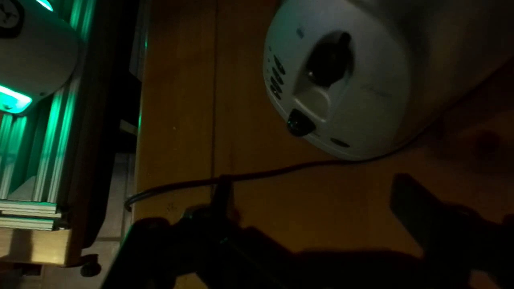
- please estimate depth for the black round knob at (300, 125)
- It's 0.236 m away.
